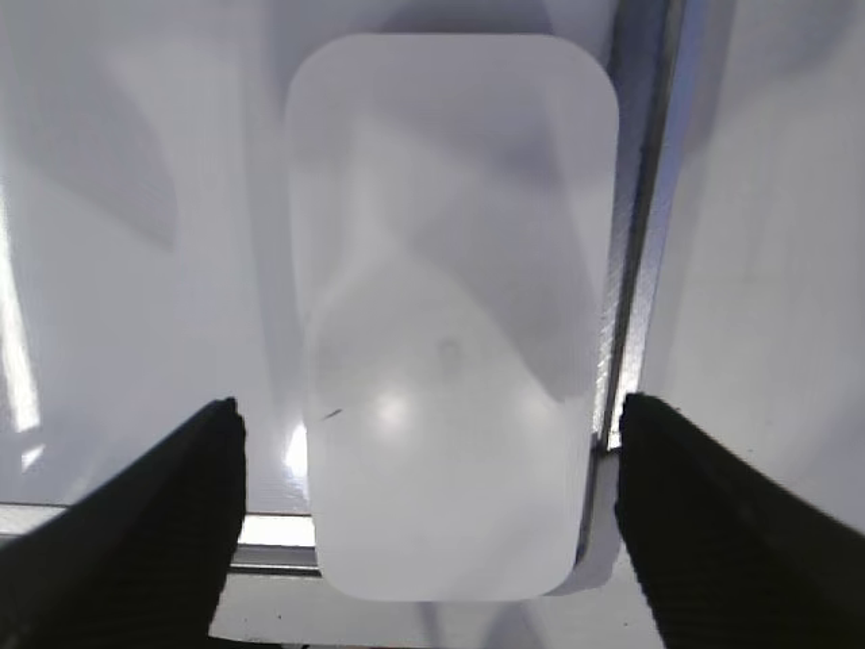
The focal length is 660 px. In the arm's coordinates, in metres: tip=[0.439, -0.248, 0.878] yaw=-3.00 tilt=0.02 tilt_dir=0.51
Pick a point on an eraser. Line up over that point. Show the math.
Eraser: pixel (453, 311)
Where the gripper would land: (429, 393)
Offset right in the picture: about 0.005 m
Offset up in the picture: about 0.018 m
Picture right, in the arm's axes = (cos(yaw), sin(yaw)) = (cos(-3.00), sin(-3.00)) = (-0.990, -0.141)
Picture up, in the arm's axes = (-sin(yaw), cos(yaw)) = (0.141, -0.990)
Move = offset right * picture right + offset up * picture up = 0.005 * (-0.990, -0.141) + 0.018 * (0.141, -0.990) = (-0.002, -0.019) m
Target = tip + move = (0.439, -0.248) + (-0.002, -0.019) = (0.437, -0.267) m
Length of the move = sqrt((-0.002)^2 + (-0.019)^2) = 0.019 m
Lined up to begin with (within 0.02 m)? 0.019 < 0.02, so yes
